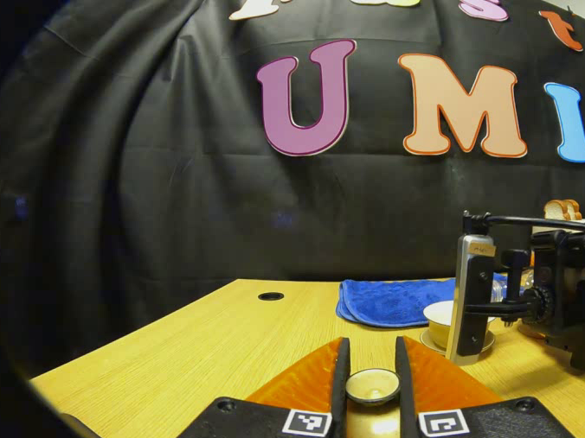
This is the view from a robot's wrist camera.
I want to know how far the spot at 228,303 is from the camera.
The depth is 522 mm.
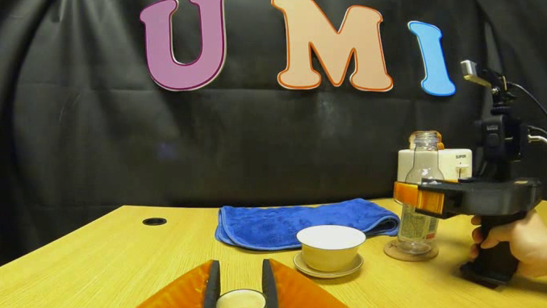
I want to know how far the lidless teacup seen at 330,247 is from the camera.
The depth is 283 mm.
